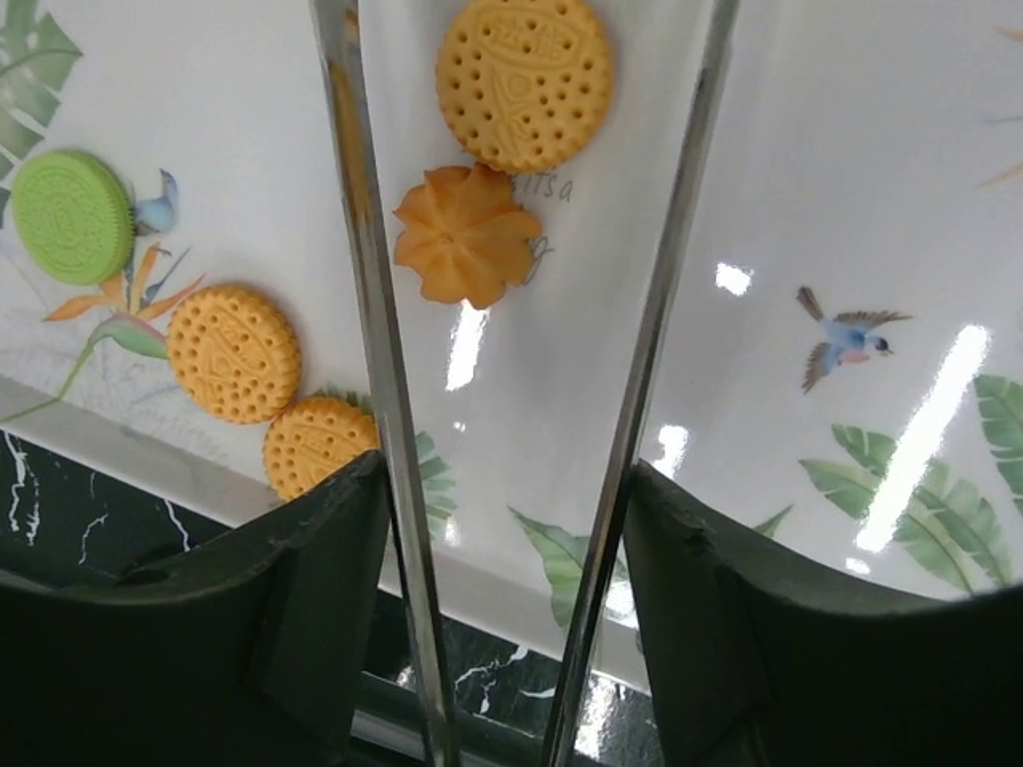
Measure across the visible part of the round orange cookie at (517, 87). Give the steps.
Real size ~ 4.8 cm
Edges: (437, 87), (614, 87)
Size in pixels = 614 - 437 = 177 px
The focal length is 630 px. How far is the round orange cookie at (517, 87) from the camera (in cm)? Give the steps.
Distance = focal length * real size / size in pixels = 630 * 4.8 / 177 = 17.1 cm
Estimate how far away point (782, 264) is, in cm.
17.5
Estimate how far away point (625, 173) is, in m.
0.175
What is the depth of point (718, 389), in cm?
18.8
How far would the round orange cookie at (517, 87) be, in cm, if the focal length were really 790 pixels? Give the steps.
Distance = focal length * real size / size in pixels = 790 * 4.8 / 177 = 21.4 cm
